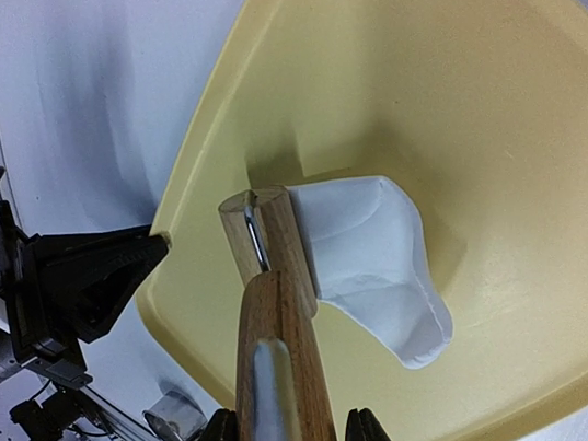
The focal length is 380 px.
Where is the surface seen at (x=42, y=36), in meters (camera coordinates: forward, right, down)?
(0.227, -0.197, -0.145)

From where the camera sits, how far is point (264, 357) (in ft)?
0.293

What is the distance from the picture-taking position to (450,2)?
104 mm

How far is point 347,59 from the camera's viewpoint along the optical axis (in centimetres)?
12.9

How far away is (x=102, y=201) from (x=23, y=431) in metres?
0.467

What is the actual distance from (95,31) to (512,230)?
24.7cm

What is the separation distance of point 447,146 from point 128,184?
0.191 meters

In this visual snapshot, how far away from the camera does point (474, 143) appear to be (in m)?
0.118

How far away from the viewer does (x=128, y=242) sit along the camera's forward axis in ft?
0.696

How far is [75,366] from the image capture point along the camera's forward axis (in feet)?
0.599

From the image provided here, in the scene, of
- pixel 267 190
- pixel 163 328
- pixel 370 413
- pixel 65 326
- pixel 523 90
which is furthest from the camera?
pixel 163 328

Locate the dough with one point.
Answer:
(375, 266)

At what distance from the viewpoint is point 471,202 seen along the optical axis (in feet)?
0.413

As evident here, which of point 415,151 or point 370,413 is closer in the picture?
point 370,413

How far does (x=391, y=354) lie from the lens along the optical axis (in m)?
0.171

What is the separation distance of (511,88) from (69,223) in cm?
33.9

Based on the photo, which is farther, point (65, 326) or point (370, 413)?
point (65, 326)

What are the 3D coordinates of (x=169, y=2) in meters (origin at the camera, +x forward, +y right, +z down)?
(0.159, -0.062, -0.108)
